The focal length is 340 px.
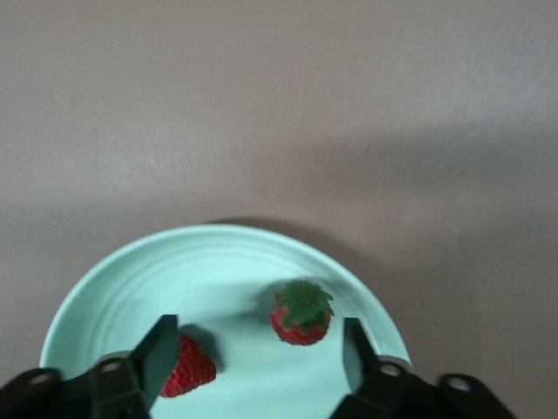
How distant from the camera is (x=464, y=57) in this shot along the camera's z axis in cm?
16.9

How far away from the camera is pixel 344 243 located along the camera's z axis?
186 millimetres

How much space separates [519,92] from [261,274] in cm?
16.3

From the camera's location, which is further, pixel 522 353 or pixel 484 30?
pixel 522 353

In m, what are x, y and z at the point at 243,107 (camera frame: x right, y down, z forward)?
(-0.020, -0.056, 0.178)

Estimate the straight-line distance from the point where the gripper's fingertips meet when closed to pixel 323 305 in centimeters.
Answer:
3.5

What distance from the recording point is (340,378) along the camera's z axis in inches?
7.50

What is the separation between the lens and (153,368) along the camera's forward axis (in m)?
0.125

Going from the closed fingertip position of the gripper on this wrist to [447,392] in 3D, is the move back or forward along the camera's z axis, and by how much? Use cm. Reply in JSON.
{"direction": "back", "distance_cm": 6.7}

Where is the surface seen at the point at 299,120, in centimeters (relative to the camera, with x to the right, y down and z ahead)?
(0.9, -4.9, 17.8)

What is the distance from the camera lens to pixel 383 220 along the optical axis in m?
0.183

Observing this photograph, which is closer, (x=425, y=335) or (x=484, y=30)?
(x=484, y=30)

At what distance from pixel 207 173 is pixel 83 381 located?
11.0cm

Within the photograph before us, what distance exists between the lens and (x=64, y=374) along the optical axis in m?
0.185

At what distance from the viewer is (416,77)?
0.171m

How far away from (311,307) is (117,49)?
168mm

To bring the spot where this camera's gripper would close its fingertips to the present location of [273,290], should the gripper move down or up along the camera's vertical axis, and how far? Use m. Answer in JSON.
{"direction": "up", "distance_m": 0.020}

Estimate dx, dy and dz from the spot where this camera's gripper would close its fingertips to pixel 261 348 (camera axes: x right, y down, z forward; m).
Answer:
(-0.001, 0.015, 0.028)

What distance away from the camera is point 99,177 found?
18.8 centimetres

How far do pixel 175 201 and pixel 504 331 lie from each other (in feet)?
0.651

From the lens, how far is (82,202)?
191mm

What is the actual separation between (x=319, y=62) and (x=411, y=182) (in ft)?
0.259

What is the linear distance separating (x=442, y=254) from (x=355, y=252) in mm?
47

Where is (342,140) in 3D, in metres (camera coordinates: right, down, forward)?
(0.032, -0.038, 0.178)

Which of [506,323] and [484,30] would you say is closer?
[484,30]
